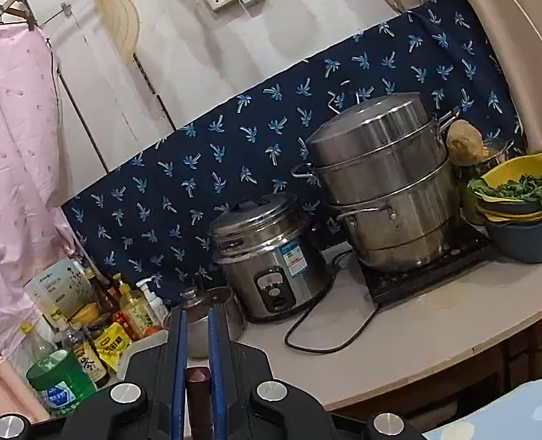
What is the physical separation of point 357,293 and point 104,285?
737 mm

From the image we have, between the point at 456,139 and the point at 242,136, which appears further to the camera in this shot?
the point at 242,136

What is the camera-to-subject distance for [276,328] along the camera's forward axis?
2.812ft

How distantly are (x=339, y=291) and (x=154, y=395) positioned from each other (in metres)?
0.852

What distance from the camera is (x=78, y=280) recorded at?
3.648 ft

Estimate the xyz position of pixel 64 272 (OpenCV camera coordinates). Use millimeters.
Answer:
(-659, 170, 1073)

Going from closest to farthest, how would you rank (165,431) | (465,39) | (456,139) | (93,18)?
(165,431) < (456,139) < (465,39) < (93,18)

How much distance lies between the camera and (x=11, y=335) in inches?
30.73

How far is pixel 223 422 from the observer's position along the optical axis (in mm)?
69

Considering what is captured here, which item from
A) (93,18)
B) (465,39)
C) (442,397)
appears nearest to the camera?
(442,397)

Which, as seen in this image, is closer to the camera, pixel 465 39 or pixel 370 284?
pixel 370 284

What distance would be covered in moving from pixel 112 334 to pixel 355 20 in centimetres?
116.8

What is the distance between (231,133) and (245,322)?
1.687 feet

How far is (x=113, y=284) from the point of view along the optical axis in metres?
1.050

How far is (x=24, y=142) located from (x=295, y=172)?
83.6cm

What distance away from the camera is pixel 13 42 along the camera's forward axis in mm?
926

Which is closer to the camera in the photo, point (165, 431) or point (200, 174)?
point (165, 431)

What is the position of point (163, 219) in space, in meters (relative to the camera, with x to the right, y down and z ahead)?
(-0.330, -0.002, 1.132)

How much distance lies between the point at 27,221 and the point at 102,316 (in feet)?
1.217

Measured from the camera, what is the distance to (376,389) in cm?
52.9

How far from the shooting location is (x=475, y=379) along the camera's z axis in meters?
0.642

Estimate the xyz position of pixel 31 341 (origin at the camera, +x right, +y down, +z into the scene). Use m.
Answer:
(-0.643, 0.339, 0.840)

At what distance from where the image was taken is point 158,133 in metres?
1.155
